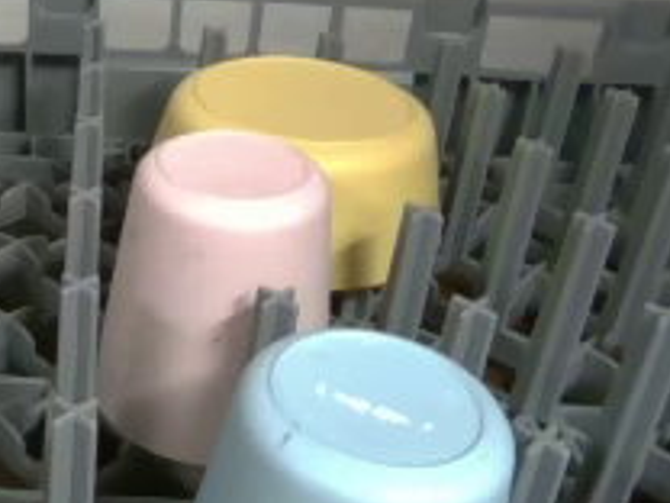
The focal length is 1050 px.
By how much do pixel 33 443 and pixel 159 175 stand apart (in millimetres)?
103

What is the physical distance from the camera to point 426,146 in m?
0.396

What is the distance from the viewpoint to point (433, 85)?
0.498 meters

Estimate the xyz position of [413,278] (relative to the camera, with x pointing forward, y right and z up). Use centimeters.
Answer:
(34.9, 2.3, -0.8)

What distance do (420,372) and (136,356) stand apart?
0.107m

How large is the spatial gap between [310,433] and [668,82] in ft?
1.336

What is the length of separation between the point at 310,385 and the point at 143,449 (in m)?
0.119

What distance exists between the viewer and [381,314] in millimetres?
364

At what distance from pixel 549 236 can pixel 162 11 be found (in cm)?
21.0

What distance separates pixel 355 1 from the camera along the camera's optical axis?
0.523 meters

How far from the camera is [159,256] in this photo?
295 millimetres

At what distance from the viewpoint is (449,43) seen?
50.3 centimetres

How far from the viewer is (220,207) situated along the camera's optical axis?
0.954 feet

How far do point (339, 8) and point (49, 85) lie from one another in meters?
0.147

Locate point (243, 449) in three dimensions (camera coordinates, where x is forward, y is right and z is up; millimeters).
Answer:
(213, -19, -40)

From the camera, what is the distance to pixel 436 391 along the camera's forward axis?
0.760ft

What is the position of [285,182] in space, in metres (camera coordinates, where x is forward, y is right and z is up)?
(0.305, -0.015, 0.020)

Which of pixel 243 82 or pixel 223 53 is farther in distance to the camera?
pixel 223 53

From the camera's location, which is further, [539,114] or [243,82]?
[539,114]

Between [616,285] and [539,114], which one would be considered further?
[539,114]

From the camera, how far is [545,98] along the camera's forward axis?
0.545 m
